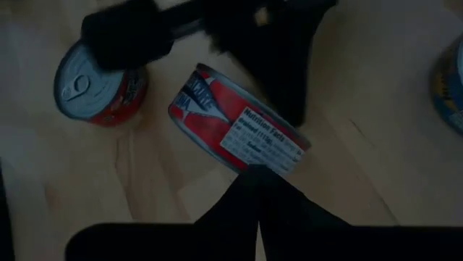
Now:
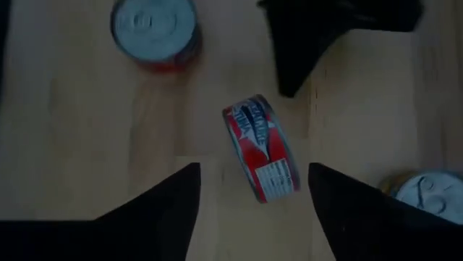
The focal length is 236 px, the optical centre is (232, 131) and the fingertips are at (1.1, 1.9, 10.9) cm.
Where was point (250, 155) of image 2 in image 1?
[203, 129]
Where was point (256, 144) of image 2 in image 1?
[203, 113]
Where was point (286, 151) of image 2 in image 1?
[246, 100]
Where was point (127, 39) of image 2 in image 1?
[75, 106]
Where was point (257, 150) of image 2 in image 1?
[207, 118]
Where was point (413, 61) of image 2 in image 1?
out of view
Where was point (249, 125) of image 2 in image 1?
[188, 97]
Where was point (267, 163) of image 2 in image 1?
[229, 127]
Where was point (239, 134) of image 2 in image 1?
[182, 115]
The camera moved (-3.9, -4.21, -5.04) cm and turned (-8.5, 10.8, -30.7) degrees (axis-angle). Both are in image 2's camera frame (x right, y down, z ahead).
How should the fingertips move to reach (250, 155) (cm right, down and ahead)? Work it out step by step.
Match in image 1: (203, 129)
Lens distortion: small
Without the rotation = (203, 129) rotated by (8.5, -10.8, 30.7) degrees = (172, 67)
Shift in y = 67 - 155 = -88 px
Pixels from centre = 67 - 131 = -64 px
Depth = (focal length * move down - pixels from centre * move ahead) / shift = (236 * (-4.21) - (-64) * (-5.04)) / (-88) = (-993.56 - 322.56) / (-88) = -1316.12 / (-88) = 15.0 cm
Right of the camera = (x - centre x) * depth / focal length = (250 - 232) * 15.0 / 236 = 1.1 cm
Down from the camera = (y - centre y) * depth / focal length = (155 - 131) * 15.0 / 236 = 1.5 cm
Offset = (right, down, depth) - fingertips = (1.1, 1.5, 15.0) - (1.1, 1.9, 10.9) = (0.0, -0.4, 4.1) cm
Between the fingers? no
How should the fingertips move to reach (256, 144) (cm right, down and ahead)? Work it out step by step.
Match in image 1: (203, 113)
Lens distortion: small
Without the rotation = (203, 113) rotated by (8.5, -10.8, 30.7) degrees = (181, 52)
Shift in y = 52 - 144 = -92 px
Pixels from centre = 52 - 131 = -79 px
Depth = (focal length * move down - pixels from centre * move ahead) / shift = (236 * (-4.21) - (-79) * (-5.04)) / (-92) = (-993.56 - 398.16) / (-92) = -1391.72 / (-92) = 15.1 cm
Right of the camera = (x - centre x) * depth / focal length = (256 - 232) * 15.1 / 236 = 1.5 cm
Down from the camera = (y - centre y) * depth / focal length = (144 - 131) * 15.1 / 236 = 0.8 cm
Offset = (right, down, depth) - fingertips = (1.5, 0.8, 15.1) - (1.1, 1.9, 10.9) = (0.4, -1.1, 4.2) cm
Between the fingers? no
